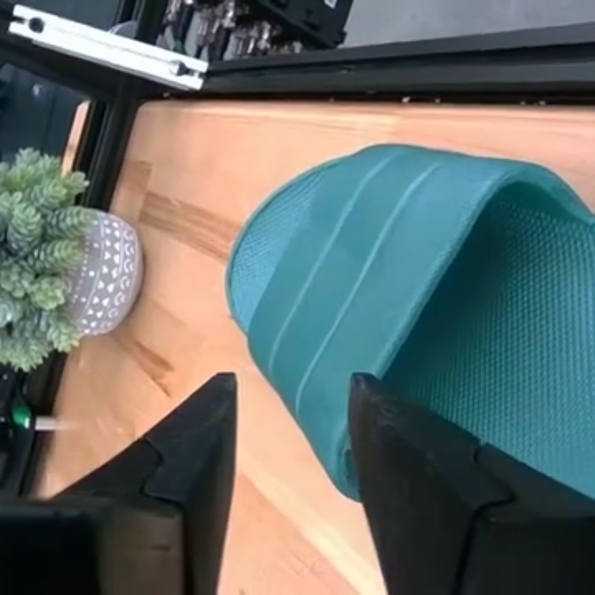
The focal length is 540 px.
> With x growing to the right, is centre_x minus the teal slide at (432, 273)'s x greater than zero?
No.
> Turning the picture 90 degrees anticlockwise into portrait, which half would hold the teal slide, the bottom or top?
Top.
